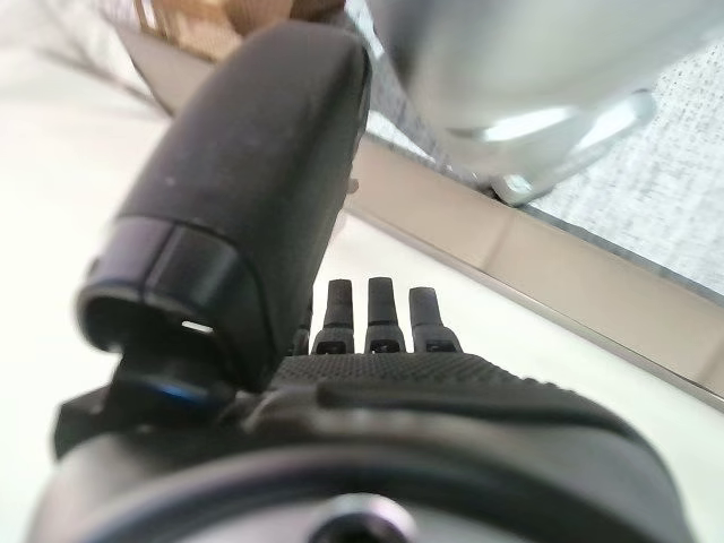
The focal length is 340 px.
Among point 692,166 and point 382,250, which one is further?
point 692,166

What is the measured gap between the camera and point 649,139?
1.673 ft

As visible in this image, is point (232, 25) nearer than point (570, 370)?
No

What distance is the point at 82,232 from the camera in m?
0.304

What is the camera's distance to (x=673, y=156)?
0.504 metres

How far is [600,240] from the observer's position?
0.549 meters

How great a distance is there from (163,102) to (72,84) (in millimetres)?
116

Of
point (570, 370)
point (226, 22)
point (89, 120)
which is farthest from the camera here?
point (226, 22)

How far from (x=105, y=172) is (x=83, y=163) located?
29mm

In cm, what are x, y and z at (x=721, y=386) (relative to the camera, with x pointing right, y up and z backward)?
(38.8, -11.8, -33.5)

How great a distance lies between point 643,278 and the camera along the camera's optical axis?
373 mm

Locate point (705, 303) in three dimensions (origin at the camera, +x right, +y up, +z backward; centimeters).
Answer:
(39.0, -3.6, -35.5)

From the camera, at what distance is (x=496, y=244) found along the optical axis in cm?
41.2

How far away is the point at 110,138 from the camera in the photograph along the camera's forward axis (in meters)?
0.354

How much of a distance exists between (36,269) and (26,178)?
9.8 cm

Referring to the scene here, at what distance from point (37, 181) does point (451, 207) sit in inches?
17.31

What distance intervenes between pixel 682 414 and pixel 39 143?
0.596 m

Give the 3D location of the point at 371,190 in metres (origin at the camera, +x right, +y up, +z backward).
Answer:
(0.049, 0.104, -0.448)

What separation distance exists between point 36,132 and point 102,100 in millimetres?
82

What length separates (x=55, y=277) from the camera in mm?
297

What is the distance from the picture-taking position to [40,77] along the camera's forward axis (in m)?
0.399

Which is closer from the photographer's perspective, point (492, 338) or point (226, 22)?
point (492, 338)

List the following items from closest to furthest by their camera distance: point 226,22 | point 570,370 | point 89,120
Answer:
point 570,370
point 89,120
point 226,22
